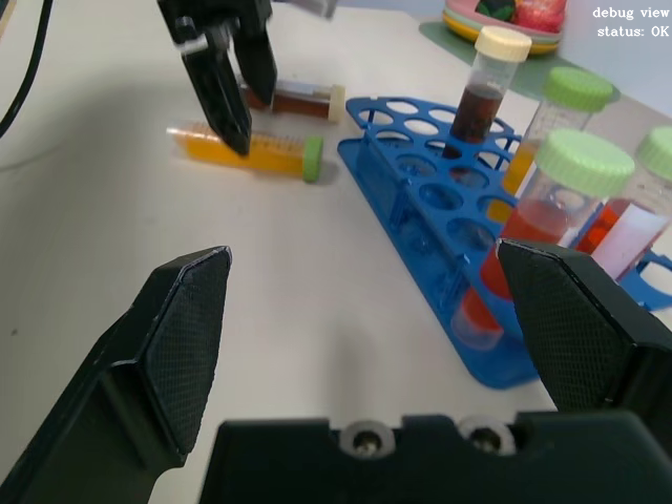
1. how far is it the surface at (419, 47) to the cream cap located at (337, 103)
293 mm
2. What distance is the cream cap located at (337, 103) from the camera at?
385 mm
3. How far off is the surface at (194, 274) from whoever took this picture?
80 mm
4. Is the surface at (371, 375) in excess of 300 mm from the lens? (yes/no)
No
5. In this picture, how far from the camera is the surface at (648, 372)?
61 mm
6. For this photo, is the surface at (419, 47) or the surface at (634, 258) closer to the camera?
The surface at (634, 258)
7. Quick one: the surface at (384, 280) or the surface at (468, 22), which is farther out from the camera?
The surface at (468, 22)
